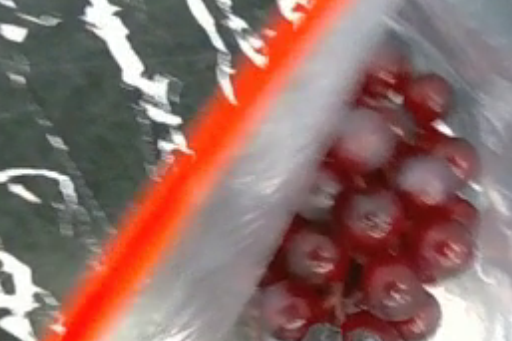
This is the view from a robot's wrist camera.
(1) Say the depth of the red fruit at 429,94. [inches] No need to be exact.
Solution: I'd estimate 12 inches.
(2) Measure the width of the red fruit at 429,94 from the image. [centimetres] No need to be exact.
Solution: Maybe 2 centimetres.
